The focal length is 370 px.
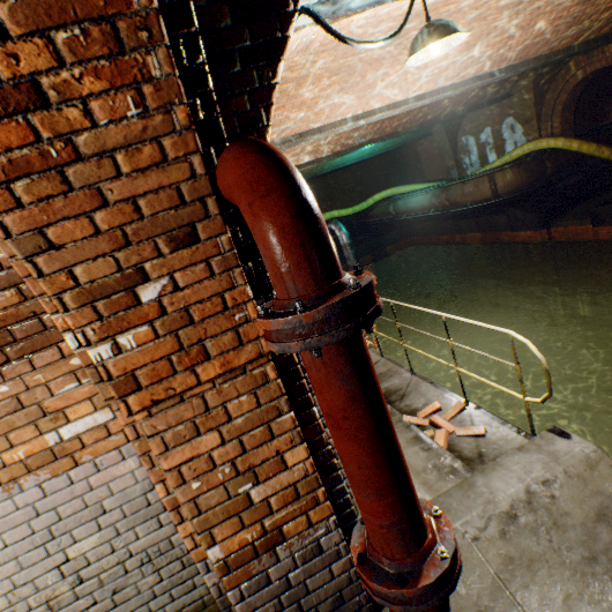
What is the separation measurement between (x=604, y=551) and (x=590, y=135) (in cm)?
1679

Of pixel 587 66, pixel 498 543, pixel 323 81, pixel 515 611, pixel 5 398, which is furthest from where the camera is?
pixel 587 66

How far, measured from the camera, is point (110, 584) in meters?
2.41

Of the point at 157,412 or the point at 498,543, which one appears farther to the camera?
the point at 498,543

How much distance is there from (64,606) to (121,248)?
98.0 inches

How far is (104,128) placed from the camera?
1.10 m

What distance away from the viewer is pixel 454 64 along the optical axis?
708 cm

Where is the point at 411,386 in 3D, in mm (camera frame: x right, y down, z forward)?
(1610, 1228, 5708)

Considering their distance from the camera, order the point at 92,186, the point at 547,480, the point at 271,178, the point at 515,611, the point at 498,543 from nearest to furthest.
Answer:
the point at 271,178, the point at 92,186, the point at 515,611, the point at 498,543, the point at 547,480

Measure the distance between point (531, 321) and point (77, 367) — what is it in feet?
57.4

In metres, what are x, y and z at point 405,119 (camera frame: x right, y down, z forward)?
(3.30, -6.20, 12.24)

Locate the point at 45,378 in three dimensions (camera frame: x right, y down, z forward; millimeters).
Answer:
(-1474, 406, 2071)

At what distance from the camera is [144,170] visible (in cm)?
123

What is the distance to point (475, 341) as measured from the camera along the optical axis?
667 inches

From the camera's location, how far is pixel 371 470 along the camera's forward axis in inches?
47.8

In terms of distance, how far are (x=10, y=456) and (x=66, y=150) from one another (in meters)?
1.93

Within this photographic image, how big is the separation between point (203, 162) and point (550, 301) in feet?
56.5

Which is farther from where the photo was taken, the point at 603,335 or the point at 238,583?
the point at 603,335

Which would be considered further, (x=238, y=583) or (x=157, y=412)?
(x=238, y=583)

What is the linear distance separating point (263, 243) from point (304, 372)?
165 cm

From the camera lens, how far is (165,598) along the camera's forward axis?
2540mm

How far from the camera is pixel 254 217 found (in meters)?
1.06

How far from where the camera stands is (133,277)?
1.43 metres
